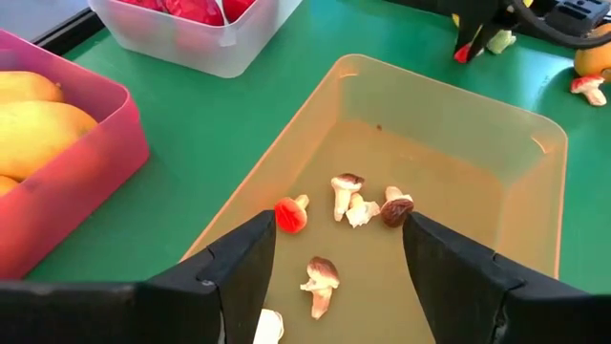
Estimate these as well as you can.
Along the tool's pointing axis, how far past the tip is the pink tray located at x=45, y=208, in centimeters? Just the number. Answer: 9.5
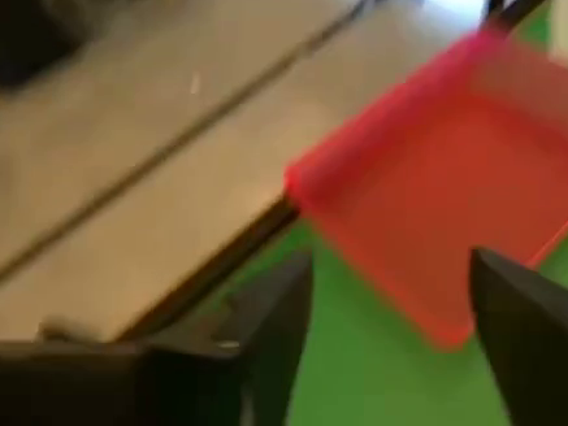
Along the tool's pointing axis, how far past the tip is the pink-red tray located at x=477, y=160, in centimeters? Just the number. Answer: 28.7
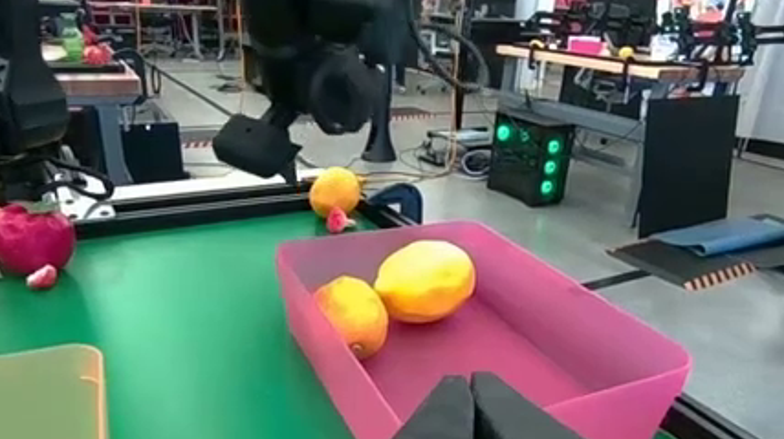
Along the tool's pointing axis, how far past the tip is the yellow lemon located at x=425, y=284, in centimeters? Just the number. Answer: 34.5
